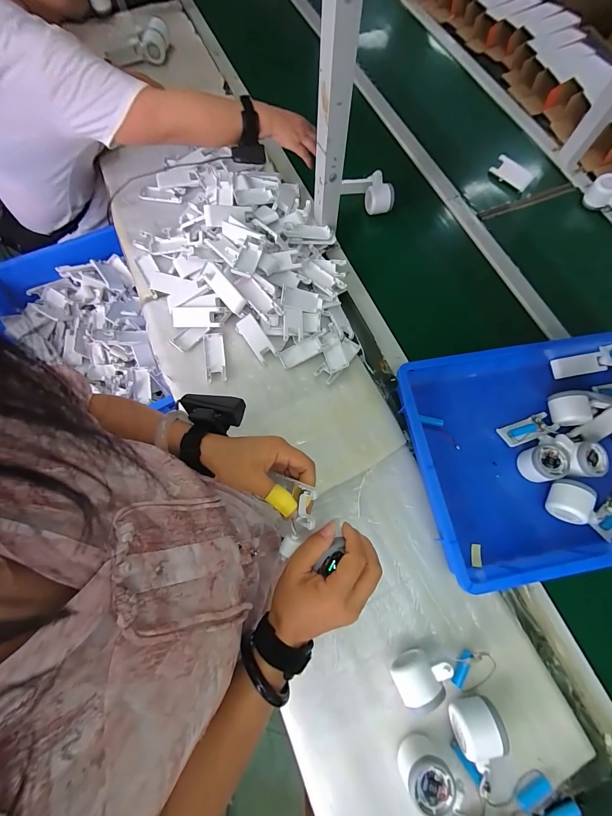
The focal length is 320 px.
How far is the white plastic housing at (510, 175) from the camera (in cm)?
81.9
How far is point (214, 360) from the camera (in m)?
0.63
